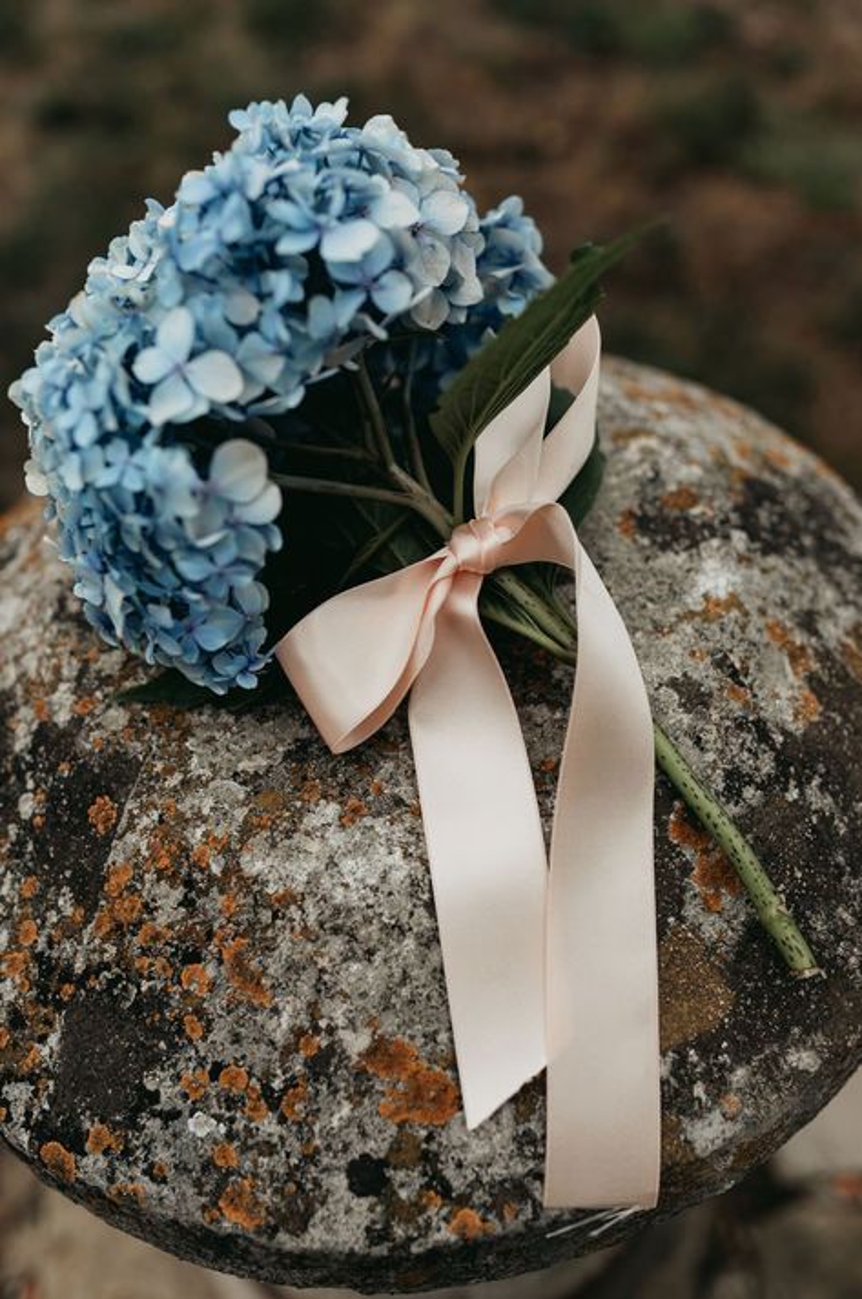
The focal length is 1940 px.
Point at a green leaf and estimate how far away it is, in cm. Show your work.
Location: (522, 352)
Opposite edges: (445, 450), (638, 232)
Size in the image = sqrt((638 - 445)^2 + (450 - 232)^2) = 291 px
Real size ≈ 8.8 cm
Depth = focal length * real size / size in the image = 1940 * 8.8 / 291 = 58.7 cm
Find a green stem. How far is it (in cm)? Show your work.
Location: (684, 786)
Opposite edges: (505, 571), (819, 971)
Size in the image = sqrt((819 - 505)^2 + (971 - 571)^2) = 509 px
Real size ≈ 16.0 cm
Depth = focal length * real size / size in the image = 1940 * 16.0 / 509 = 61.0 cm
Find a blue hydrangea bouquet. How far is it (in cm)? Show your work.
Location: (303, 403)
Opposite edges: (186, 177), (799, 971)
Size in the image = sqrt((799 - 186)^2 + (971 - 177)^2) = 1003 px
Real size ≈ 30.0 cm
Depth = focal length * real size / size in the image = 1940 * 30.0 / 1003 = 58.0 cm
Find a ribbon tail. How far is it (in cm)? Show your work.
Location: (605, 924)
Opposite edges: (573, 531), (600, 1203)
Size in the image = sqrt((600 - 573)^2 + (1203 - 531)^2) = 673 px
Real size ≈ 20.6 cm
Depth = focal length * real size / size in the image = 1940 * 20.6 / 673 = 59.4 cm
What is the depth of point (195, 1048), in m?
0.588
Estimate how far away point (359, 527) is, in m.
0.646
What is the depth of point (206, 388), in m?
0.552
